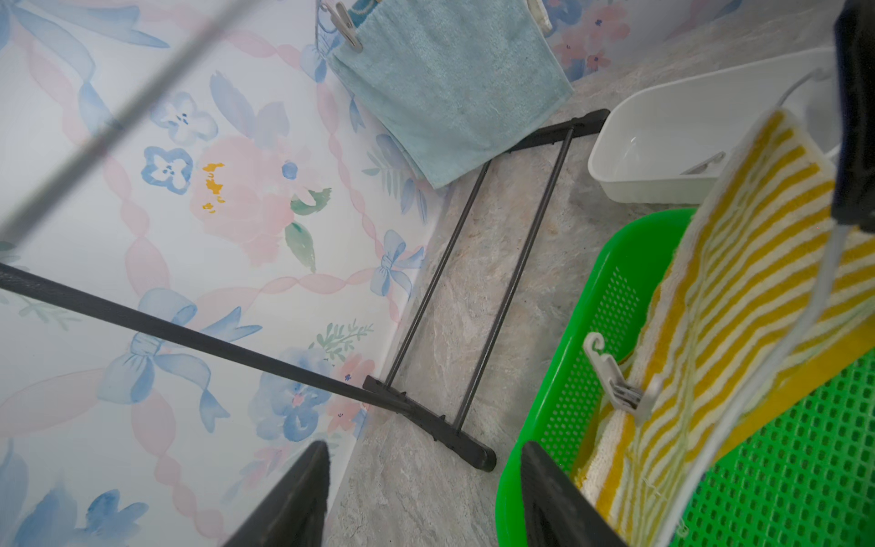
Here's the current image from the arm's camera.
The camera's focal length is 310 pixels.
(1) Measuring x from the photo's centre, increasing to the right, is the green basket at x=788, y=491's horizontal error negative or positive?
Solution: positive
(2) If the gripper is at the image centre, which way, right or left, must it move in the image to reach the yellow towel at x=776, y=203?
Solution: right
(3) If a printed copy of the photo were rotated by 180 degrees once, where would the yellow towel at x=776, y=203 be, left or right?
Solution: left
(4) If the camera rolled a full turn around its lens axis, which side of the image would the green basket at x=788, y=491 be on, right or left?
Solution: right
